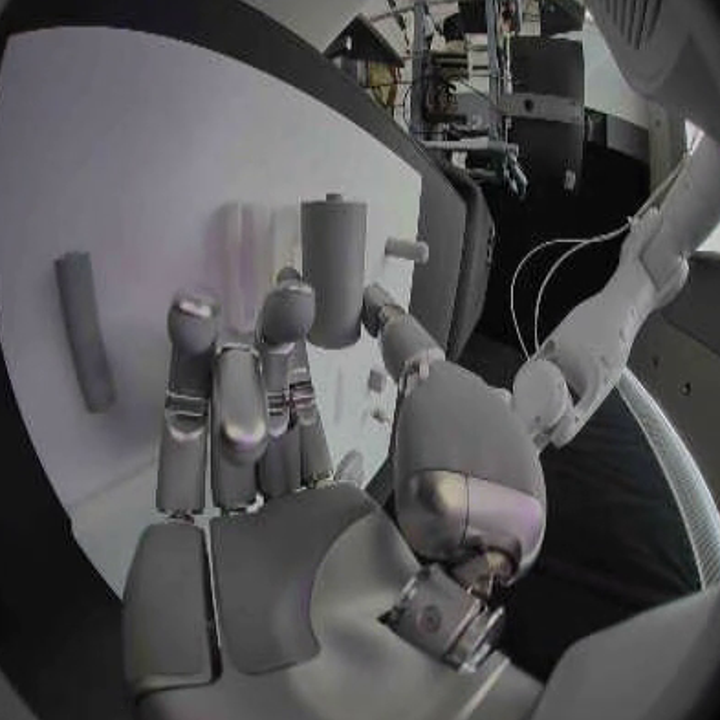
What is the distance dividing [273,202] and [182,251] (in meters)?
0.057

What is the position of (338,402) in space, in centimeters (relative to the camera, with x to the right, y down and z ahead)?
(-2.1, 3.3, 23.6)

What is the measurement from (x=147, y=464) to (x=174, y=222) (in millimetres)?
99

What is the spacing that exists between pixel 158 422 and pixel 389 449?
15.84 inches

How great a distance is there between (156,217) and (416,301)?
0.357 meters

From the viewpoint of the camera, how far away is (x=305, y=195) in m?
0.139

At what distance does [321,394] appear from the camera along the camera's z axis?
0.686 feet

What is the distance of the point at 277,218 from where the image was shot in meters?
0.127

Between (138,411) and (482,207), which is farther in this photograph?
(482,207)

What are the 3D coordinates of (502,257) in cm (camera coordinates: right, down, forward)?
(142.8, -78.2, 213.2)

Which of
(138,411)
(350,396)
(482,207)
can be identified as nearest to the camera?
(138,411)

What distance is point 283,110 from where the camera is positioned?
0.108 metres

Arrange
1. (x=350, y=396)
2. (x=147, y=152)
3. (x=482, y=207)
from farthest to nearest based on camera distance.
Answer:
(x=482, y=207), (x=350, y=396), (x=147, y=152)

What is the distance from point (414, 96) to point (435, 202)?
87.1cm

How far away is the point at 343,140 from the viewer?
0.154 meters

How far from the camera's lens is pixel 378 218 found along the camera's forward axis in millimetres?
215

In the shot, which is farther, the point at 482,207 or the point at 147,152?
the point at 482,207

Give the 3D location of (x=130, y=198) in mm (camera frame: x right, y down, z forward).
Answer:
(-92, -52, 63)

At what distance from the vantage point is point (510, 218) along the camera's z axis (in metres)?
1.927

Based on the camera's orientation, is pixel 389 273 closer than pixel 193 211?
No

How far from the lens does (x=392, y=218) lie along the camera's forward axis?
24.2 cm

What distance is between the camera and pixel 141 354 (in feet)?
0.273

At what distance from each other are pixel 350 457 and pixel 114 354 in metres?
0.256
